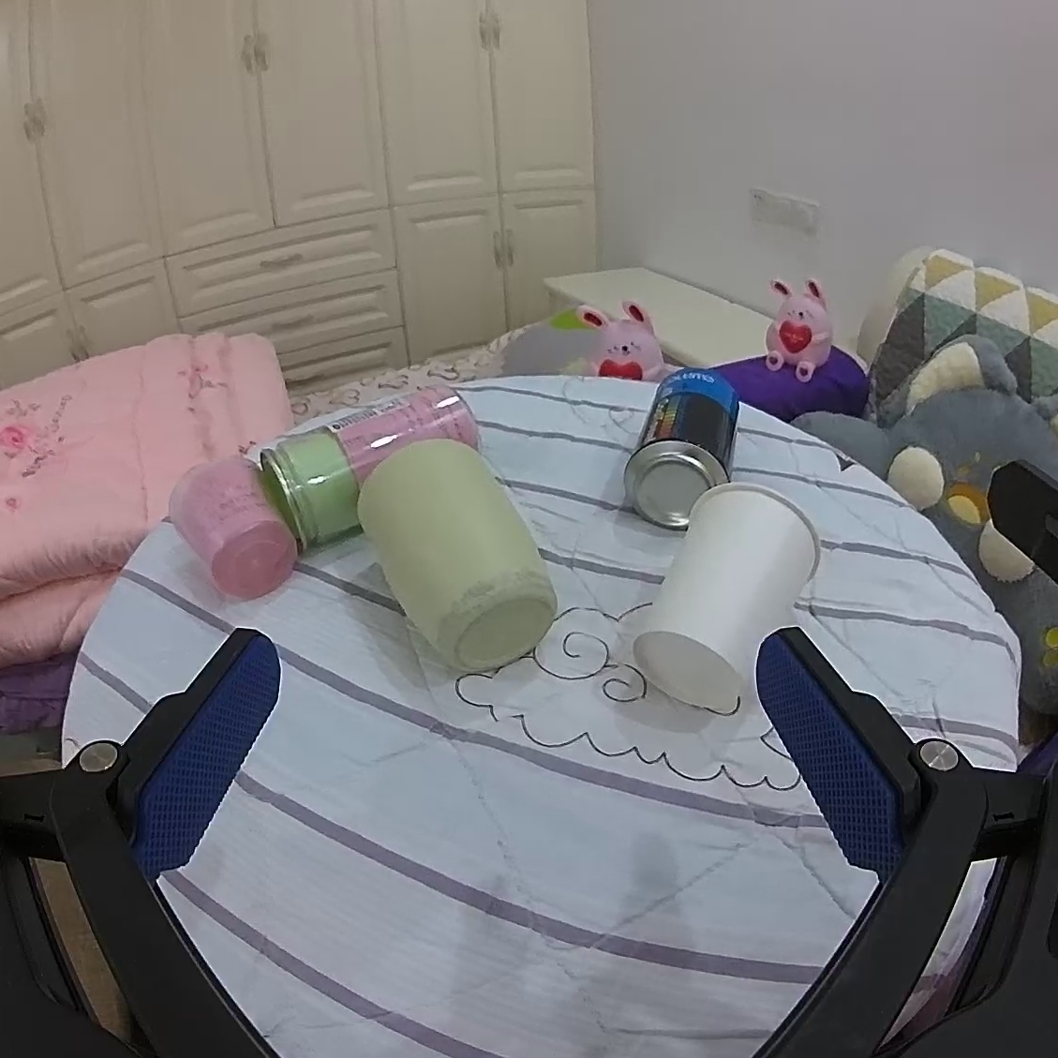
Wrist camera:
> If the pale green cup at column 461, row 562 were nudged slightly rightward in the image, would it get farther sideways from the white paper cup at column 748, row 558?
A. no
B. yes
A.
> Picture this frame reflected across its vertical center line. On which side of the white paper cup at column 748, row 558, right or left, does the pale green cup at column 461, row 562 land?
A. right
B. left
A.
